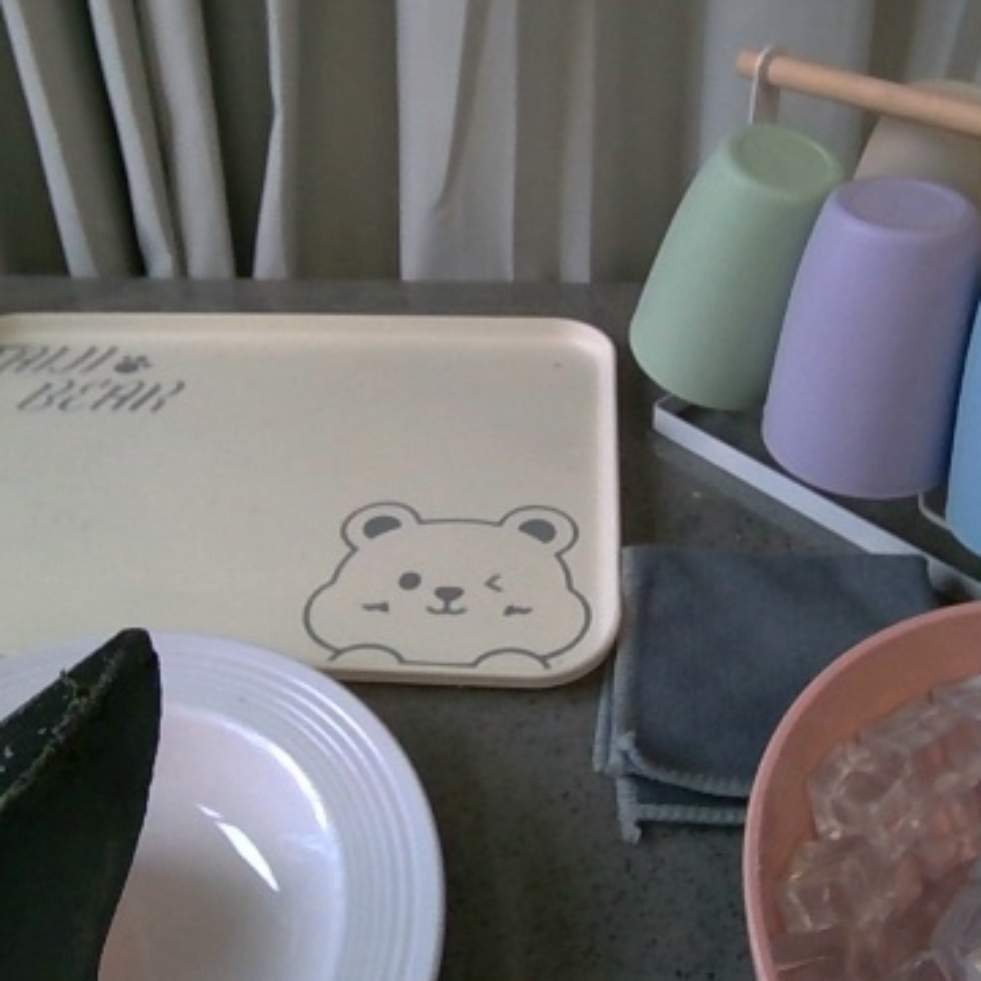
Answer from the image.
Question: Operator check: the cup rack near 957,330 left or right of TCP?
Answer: right

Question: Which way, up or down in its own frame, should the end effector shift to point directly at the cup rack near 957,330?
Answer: down

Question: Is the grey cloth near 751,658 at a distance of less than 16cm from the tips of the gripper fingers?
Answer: no

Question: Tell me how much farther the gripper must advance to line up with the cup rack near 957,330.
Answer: 26.6cm

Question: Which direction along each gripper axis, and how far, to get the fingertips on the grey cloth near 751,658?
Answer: right 7.5cm / down 20.2cm / forward 22.3cm

